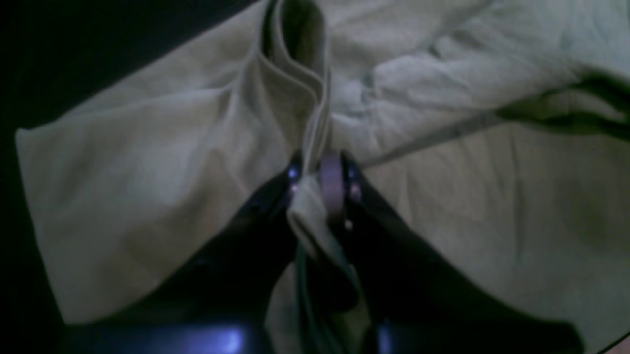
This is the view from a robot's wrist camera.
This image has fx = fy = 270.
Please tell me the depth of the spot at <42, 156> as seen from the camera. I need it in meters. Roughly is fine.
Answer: Close to 0.14 meters.
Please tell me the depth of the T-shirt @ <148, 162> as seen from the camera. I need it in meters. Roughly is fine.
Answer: Close to 0.13 meters.
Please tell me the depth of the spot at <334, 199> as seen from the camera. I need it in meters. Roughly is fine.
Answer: Close to 0.09 meters.
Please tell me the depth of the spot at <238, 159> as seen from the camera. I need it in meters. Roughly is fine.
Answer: Close to 0.12 meters.
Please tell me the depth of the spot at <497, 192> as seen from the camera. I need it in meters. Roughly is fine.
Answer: Close to 0.11 meters.
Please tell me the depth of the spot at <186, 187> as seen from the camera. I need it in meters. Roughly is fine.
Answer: Close to 0.12 meters.
